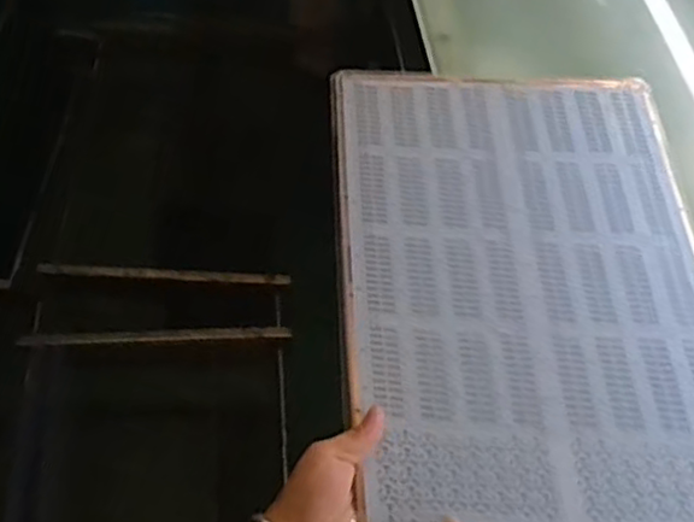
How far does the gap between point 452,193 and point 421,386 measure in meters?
0.193

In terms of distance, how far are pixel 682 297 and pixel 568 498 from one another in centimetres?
21.1

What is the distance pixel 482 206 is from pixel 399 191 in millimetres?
73

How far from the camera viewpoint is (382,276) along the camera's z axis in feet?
2.114

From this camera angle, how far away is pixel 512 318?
64.2 centimetres

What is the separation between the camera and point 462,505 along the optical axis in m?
0.551

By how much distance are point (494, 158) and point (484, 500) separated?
1.034ft

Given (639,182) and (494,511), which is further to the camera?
(639,182)

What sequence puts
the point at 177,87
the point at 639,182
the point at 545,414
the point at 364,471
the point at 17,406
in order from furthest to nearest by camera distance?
the point at 177,87 → the point at 17,406 → the point at 639,182 → the point at 545,414 → the point at 364,471

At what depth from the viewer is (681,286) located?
0.681 meters

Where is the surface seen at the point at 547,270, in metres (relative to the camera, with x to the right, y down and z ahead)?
(0.163, 0.009, 0.672)

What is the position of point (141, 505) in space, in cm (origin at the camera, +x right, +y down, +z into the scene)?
(-27.8, 33.0, 102.0)

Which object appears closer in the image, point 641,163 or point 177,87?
point 641,163

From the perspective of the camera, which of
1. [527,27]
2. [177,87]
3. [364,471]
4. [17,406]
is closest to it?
[364,471]

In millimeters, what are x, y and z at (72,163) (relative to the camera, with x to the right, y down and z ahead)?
(-476, -168, 1308)

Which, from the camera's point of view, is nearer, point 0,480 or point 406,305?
point 406,305

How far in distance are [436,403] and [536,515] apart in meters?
0.101

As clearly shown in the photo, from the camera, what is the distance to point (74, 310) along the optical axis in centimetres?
115.8

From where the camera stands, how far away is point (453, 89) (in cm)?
77.8

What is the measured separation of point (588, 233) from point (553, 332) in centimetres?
10.6

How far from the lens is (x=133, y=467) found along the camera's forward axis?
3.421ft

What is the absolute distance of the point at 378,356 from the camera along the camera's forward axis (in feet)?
1.968

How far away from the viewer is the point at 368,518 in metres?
0.526
